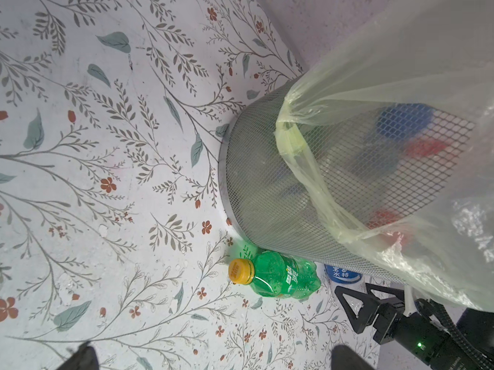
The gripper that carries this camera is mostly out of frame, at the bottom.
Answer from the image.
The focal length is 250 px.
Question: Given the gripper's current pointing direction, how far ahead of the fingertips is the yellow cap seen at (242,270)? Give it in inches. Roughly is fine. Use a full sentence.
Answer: For the fingertips to be even with the yellow cap seen at (242,270), the arm must advance 7 inches.

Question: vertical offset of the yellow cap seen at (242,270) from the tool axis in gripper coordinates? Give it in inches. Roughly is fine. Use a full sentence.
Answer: The TCP, moving up or down in the tool frame to center on the yellow cap seen at (242,270), needs to go 4 inches down.

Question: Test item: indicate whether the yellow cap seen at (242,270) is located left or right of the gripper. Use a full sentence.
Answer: The side of the gripper that the yellow cap seen at (242,270) is on is the right.

